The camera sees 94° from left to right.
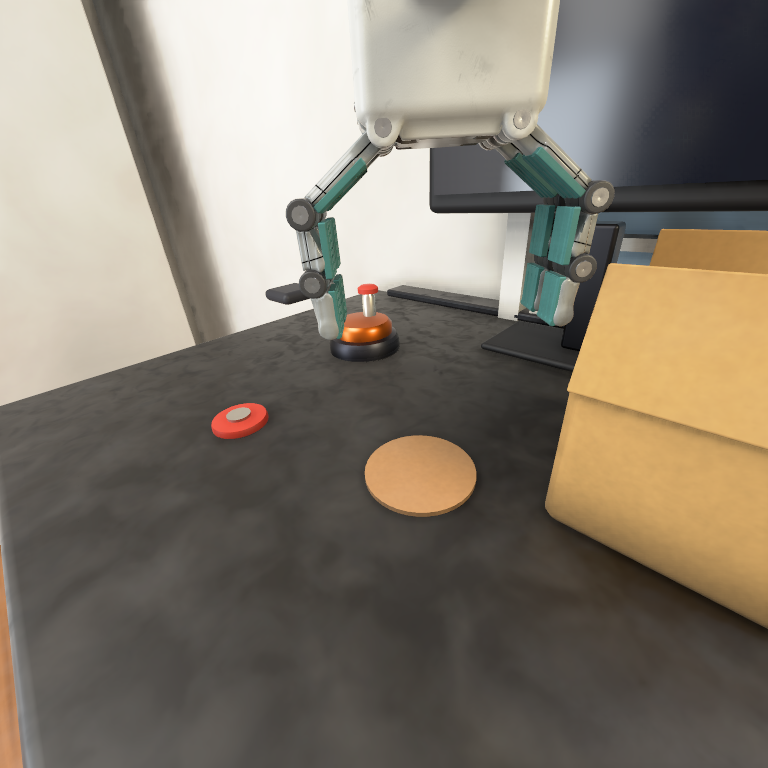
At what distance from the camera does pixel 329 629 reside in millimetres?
191

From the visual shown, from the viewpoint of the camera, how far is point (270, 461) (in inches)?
12.42

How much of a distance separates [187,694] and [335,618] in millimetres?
74

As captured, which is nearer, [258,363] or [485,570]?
[485,570]

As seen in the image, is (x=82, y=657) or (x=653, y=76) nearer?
(x=82, y=657)

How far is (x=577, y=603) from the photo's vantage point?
0.196m

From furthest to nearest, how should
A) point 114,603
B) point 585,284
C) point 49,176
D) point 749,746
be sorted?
1. point 49,176
2. point 585,284
3. point 114,603
4. point 749,746

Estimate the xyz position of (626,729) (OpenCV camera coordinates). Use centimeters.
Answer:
(10.2, 14.6, 15.0)

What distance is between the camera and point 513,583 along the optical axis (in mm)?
207

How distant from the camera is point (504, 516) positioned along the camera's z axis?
0.818ft

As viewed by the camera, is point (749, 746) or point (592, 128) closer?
point (749, 746)

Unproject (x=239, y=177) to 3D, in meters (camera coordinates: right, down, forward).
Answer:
(-0.441, -0.630, 1.086)

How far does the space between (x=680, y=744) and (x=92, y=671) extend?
0.889ft

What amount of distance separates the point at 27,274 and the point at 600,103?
142.5cm

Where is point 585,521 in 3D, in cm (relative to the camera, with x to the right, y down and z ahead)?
(12.8, 8.7, 22.5)

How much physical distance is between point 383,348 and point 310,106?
66.1 centimetres

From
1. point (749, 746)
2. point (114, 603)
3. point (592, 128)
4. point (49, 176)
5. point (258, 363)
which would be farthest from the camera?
point (49, 176)

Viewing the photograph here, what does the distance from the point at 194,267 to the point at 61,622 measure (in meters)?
1.691

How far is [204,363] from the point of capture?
515 mm

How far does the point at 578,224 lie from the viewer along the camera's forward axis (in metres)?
0.185

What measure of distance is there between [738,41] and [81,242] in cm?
147.3

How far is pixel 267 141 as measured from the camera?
36.73 inches

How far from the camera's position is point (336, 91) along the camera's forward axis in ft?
2.385
